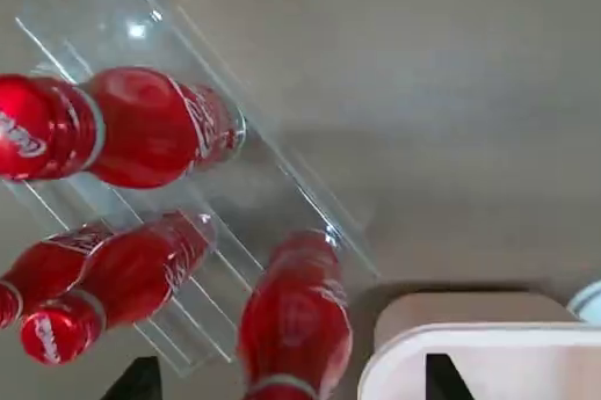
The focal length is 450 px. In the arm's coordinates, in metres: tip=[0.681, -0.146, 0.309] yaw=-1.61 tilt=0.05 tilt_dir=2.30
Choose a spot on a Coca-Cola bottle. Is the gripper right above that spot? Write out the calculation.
Coca-Cola bottle: at (291, 350)
Where the gripper would land: (297, 357)
Offset right in the image: about -0.002 m
Offset up in the image: about 0.001 m
Image right, in the arm's axes = (cos(yaw), sin(yaw)) = (cos(-1.61), sin(-1.61)) = (-0.039, -0.999)
Image up, in the arm's axes = (-sin(yaw), cos(yaw)) = (0.999, -0.039)
Move = offset right * image right + offset up * image up = -0.002 * (-0.039, -0.999) + 0.001 * (0.999, -0.039) = (0.001, 0.002) m
Target = tip + move = (0.681, -0.146) + (0.001, 0.002) = (0.682, -0.144) m
Distance to move = sqrt(0.001^2 + 0.002^2) = 0.002 m
Lined up (within 0.02 m)? 0.002 < 0.02, so yes
